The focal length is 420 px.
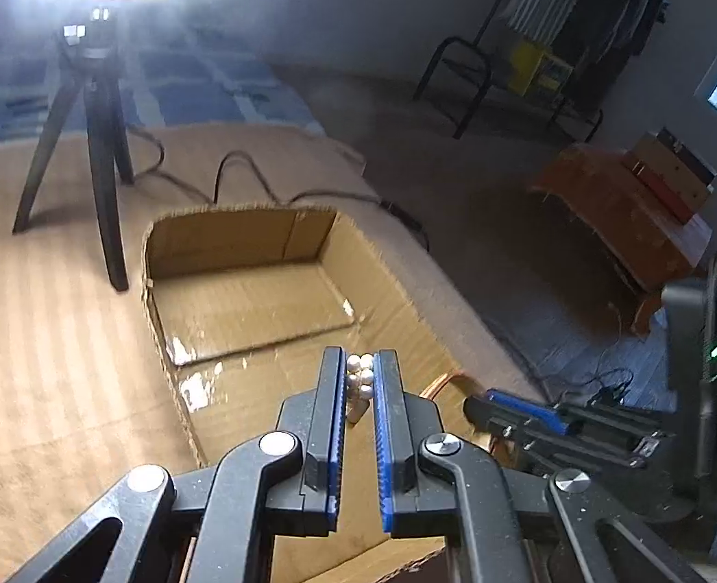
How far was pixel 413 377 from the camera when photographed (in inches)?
12.18

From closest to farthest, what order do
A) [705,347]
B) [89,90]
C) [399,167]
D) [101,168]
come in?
[705,347], [89,90], [101,168], [399,167]

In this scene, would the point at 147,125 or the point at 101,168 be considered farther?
the point at 147,125

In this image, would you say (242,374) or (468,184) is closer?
(242,374)

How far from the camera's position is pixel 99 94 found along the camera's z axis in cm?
21.9

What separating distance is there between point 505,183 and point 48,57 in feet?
5.064

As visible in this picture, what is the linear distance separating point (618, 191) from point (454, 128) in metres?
0.785

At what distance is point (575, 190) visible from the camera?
1397 millimetres

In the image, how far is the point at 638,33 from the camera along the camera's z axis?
1.563m

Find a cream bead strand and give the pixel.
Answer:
(360, 372)

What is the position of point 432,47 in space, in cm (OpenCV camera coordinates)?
(37.3, -120.8, 183.5)

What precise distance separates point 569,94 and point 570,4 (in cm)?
58.3

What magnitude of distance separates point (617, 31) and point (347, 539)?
2.266 m

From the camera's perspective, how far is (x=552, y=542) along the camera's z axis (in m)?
0.065

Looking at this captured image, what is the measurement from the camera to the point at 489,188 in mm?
1463

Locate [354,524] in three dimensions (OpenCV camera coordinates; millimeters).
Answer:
(-2, 147, 237)

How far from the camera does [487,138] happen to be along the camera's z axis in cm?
183.3

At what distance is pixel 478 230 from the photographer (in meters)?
1.226
